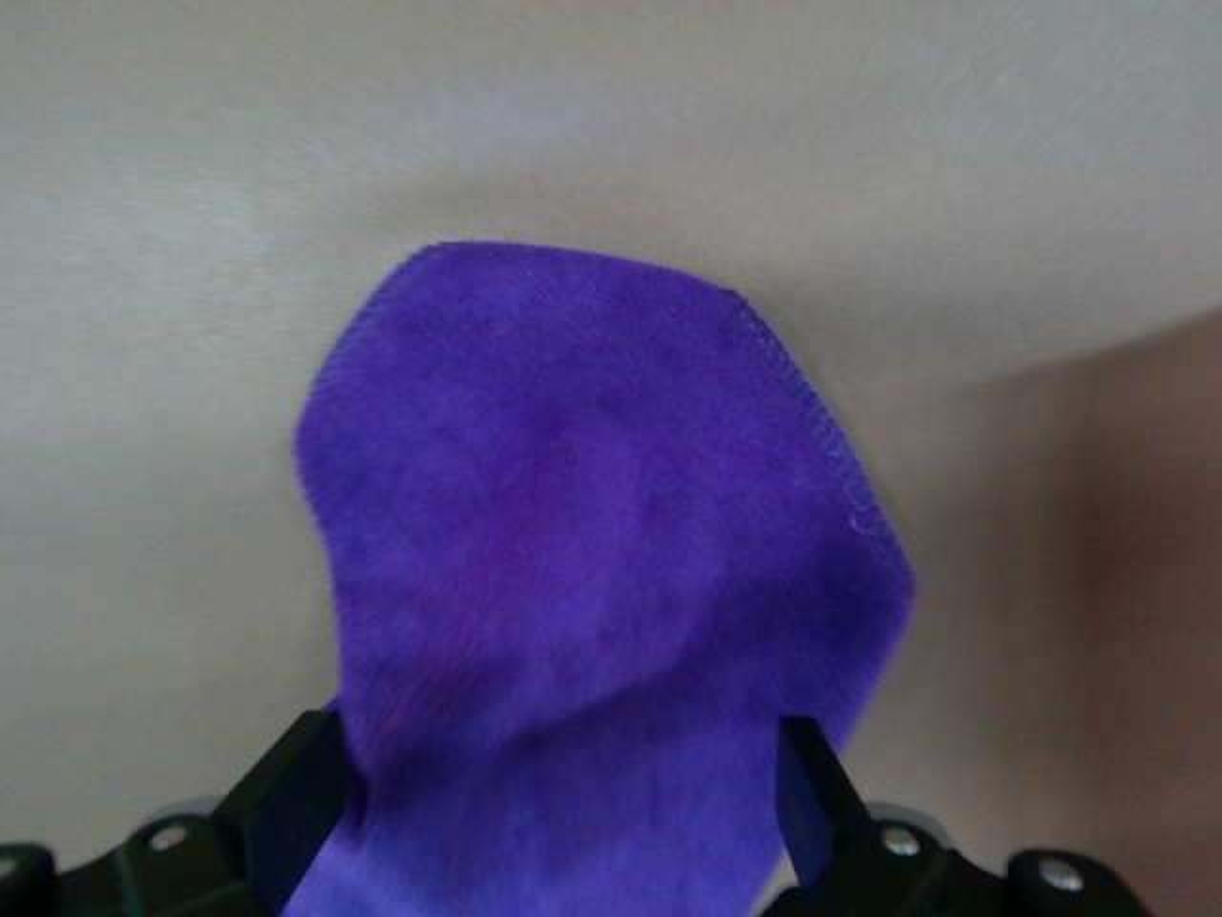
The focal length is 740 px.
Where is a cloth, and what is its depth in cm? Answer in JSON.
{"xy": [613, 549], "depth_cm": 17.2}
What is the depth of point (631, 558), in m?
0.173
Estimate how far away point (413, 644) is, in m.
0.167
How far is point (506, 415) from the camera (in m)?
0.166
